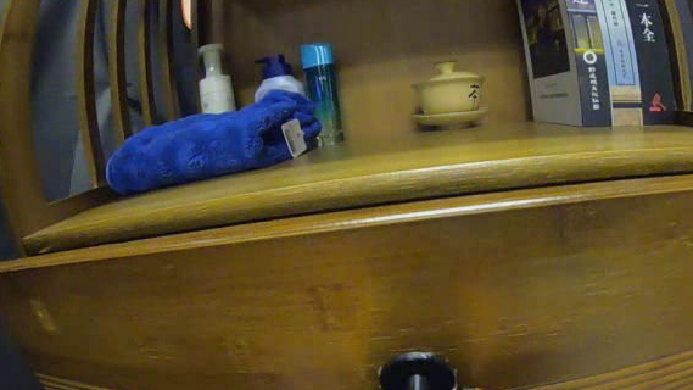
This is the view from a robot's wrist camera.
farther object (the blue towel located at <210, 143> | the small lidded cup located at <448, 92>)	small lidded cup
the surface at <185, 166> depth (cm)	32
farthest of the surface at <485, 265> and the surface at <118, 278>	surface at <118, 278>
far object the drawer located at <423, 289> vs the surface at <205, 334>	surface at <205, 334>
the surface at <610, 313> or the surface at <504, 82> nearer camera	surface at <610, 313>
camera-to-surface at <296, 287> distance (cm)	14
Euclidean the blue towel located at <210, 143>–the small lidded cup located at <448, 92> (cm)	27
